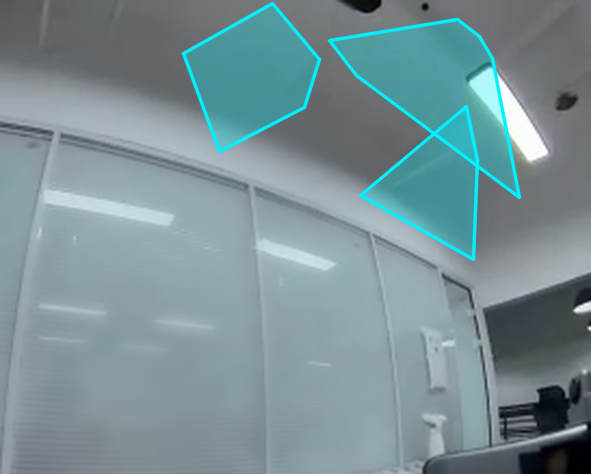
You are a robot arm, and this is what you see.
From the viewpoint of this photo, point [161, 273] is 1.43 m away.
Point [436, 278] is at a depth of 3.66 m.
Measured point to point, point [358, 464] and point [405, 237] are 2.20 m apart.
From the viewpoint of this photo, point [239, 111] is 2.53 m away.
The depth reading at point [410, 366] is 2.61 m.
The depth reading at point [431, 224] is 4.14 m.
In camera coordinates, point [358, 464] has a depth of 1.79 m.
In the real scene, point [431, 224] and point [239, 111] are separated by 2.66 m, point to point.
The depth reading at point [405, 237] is 3.43 m.
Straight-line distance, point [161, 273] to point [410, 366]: 2.13 m.
